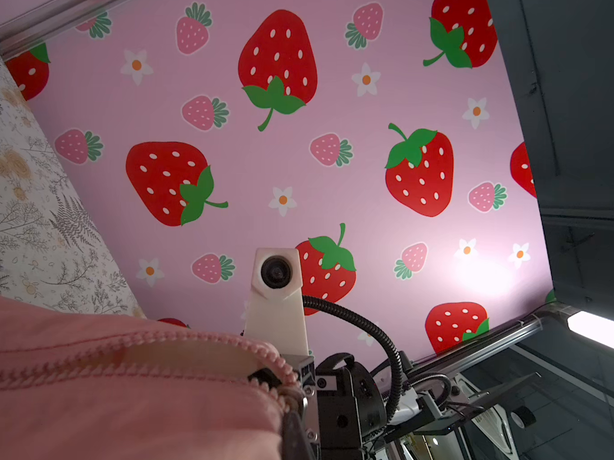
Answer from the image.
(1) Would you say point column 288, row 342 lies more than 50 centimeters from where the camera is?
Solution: No
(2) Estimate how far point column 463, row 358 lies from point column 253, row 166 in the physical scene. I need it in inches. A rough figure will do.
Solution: 27 inches
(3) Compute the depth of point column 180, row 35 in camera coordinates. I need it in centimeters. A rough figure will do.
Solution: 62 centimeters
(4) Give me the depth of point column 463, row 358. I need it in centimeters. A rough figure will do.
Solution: 78 centimeters
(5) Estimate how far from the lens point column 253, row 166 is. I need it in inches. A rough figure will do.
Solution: 26 inches
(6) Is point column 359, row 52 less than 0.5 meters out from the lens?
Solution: No
